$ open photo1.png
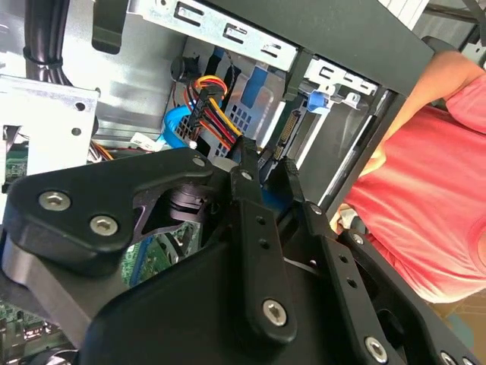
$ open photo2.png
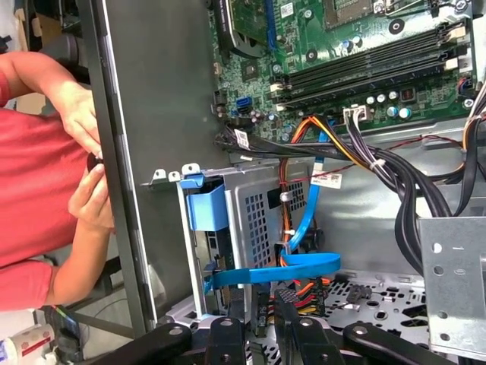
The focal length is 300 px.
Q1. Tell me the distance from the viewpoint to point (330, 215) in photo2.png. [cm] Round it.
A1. 32 centimeters or so.

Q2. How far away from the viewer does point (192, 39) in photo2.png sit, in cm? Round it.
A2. About 34 centimeters.

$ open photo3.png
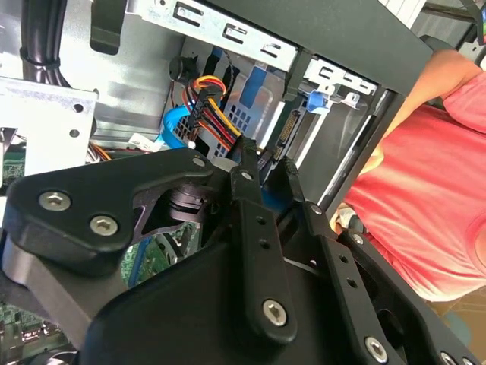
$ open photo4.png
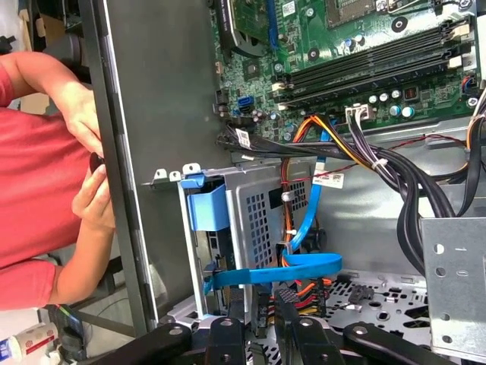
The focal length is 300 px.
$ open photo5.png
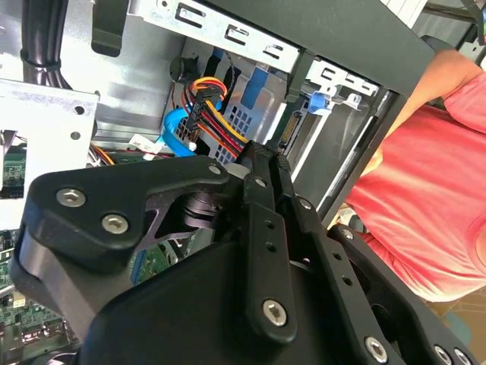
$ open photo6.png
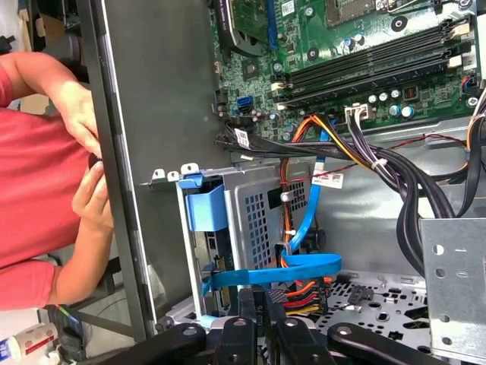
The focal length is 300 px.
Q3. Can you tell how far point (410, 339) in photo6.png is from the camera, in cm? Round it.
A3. It's roughly 21 centimeters from the lens.

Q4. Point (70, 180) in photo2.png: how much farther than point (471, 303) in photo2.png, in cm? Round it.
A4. Roughly 58 centimeters farther from the camera.

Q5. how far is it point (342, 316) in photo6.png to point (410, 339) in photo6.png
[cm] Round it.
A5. Looks like 5 centimeters.

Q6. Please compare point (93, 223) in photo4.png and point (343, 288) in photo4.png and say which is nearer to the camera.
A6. point (343, 288) in photo4.png

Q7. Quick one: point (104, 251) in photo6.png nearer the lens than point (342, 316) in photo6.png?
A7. No.

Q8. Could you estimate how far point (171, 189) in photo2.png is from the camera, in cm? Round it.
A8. About 29 centimeters.

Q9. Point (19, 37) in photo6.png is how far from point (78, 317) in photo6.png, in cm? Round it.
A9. 183 centimeters or so.

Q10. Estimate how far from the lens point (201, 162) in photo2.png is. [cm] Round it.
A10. Somewhere near 33 centimeters.

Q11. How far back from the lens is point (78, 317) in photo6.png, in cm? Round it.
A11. The depth is 94 centimeters.

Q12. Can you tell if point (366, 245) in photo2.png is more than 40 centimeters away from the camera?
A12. No.

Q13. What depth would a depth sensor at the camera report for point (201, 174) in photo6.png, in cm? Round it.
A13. 21 centimeters, roughly.

